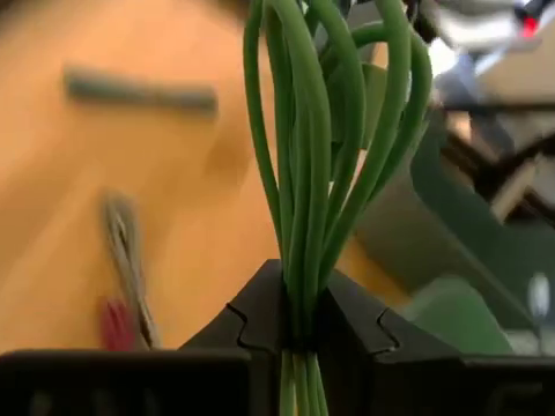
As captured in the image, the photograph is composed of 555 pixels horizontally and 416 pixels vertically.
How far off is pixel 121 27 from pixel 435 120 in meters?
0.486

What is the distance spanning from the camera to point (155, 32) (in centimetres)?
47.1

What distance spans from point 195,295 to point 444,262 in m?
0.322

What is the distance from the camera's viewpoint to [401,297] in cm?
50.5

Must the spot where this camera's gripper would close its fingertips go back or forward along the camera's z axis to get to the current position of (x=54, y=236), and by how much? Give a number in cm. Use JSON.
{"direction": "forward", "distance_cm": 20.1}

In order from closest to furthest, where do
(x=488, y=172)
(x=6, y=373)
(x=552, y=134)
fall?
(x=6, y=373), (x=552, y=134), (x=488, y=172)

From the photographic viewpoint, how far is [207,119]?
0.456 metres

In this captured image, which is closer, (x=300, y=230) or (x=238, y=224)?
(x=300, y=230)

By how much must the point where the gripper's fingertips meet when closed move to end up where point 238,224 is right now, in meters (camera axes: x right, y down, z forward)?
(-0.048, -0.001, 0.307)

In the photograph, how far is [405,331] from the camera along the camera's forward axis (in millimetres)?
66

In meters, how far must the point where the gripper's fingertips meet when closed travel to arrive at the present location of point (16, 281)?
0.275

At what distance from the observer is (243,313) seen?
0.071 meters

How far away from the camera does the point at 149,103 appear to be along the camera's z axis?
1.382ft

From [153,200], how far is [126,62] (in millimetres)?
177

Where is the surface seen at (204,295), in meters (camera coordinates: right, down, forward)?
(-0.072, 0.085, 0.361)

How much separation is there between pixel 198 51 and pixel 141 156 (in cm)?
19.4

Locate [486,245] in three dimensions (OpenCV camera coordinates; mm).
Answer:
(344, 62, 631)

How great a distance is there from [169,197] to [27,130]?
0.472ft

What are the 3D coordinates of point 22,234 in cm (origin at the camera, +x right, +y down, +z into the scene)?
(-21.2, 2.2, 29.8)

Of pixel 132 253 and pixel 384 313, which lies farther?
pixel 132 253

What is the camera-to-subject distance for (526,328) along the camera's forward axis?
510 millimetres

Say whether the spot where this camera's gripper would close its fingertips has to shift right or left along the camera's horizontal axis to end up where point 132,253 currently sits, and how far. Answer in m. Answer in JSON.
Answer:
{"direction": "left", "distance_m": 0.137}

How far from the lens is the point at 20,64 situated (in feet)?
1.173

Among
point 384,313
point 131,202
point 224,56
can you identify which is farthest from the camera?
point 224,56

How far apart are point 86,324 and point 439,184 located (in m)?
0.556

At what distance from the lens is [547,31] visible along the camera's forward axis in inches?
111.83
